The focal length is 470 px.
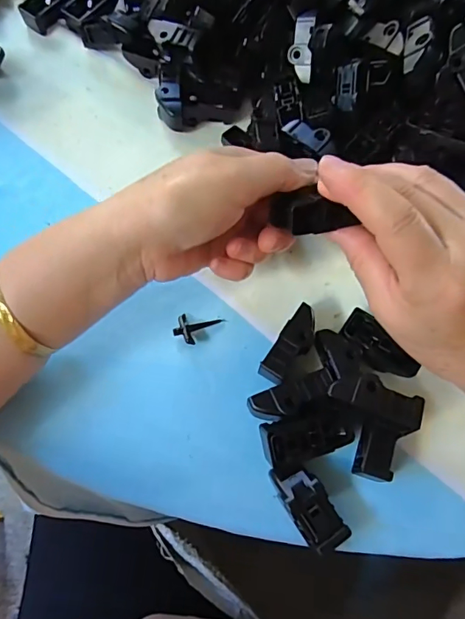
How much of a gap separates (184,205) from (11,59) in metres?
0.270

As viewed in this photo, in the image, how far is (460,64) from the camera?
0.937 feet

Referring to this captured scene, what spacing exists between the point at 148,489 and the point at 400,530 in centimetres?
14.2

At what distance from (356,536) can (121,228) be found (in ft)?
0.665

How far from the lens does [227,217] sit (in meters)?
0.220

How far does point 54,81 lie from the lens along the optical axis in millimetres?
364

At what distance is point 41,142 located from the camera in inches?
13.49

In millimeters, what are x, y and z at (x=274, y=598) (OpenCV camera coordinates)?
(54, 370, 597)

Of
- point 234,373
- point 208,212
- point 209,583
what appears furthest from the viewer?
point 209,583

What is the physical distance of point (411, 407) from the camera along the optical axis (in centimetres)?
23.7

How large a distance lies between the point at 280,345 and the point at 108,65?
0.270 meters

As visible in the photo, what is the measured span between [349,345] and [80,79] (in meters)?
0.291

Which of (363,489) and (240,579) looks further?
(240,579)

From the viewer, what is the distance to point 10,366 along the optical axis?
0.233 metres

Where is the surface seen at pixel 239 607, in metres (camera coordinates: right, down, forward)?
(0.007, 0.281, 0.439)

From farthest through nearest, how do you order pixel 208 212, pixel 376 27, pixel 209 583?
pixel 209 583 → pixel 376 27 → pixel 208 212

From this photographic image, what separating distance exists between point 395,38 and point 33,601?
60.5cm

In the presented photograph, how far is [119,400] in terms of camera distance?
275 millimetres

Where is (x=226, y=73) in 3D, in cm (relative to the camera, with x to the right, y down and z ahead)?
(-0.4, -17.3, 34.3)

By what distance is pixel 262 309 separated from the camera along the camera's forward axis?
0.299 m

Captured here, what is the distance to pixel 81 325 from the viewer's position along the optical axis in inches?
9.31

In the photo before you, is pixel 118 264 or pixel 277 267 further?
pixel 277 267

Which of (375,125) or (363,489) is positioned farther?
(375,125)
